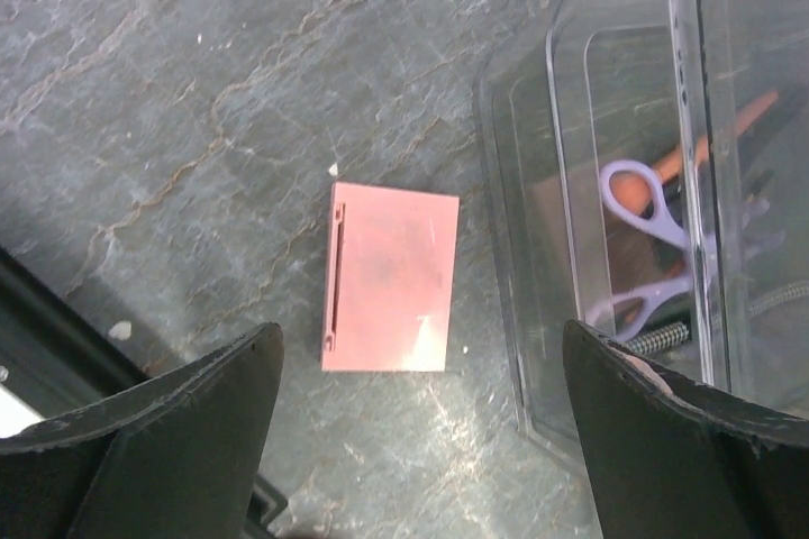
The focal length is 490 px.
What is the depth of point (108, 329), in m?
0.17
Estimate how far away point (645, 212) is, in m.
0.22
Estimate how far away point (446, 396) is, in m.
0.22
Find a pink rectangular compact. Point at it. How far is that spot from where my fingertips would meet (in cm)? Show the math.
Where the fingertips would meet: at (420, 331), depth: about 14.9 cm
Pink rectangular compact: at (390, 258), depth: about 19.3 cm
Ahead = object depth - fingertip depth = 19.3 - 14.9 = 4.4 cm
Right of the fingertips: about -1.2 cm
Down from the fingertips: about -2.3 cm
Straight-line distance = sqrt(ahead^2 + right^2 + down^2) = sqrt(4.4^2 + (-1.2)^2 + (-2.3)^2) = 5.1 cm
